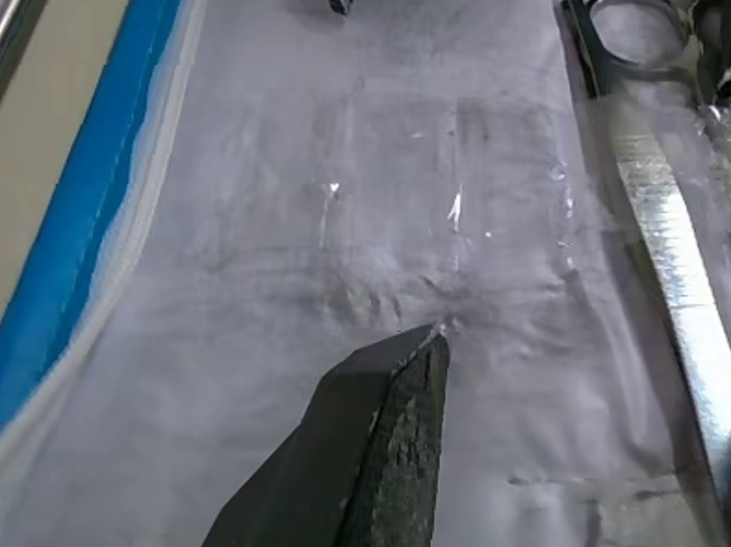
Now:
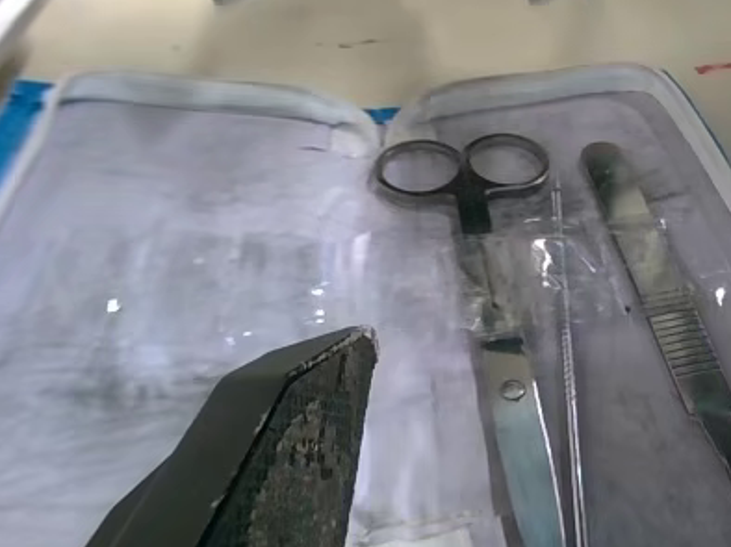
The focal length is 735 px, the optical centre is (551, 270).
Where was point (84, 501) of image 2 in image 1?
hidden
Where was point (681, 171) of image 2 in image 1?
out of view
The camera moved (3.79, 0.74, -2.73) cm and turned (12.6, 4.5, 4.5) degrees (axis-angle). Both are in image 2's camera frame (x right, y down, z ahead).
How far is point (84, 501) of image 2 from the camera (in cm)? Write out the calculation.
In image 1: hidden, so can't triangulate
Estimated depth ≈ 10.5 cm
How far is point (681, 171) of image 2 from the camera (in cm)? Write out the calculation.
In image 1: out of view, so can't triangulate
Estimated depth ≈ 18.6 cm
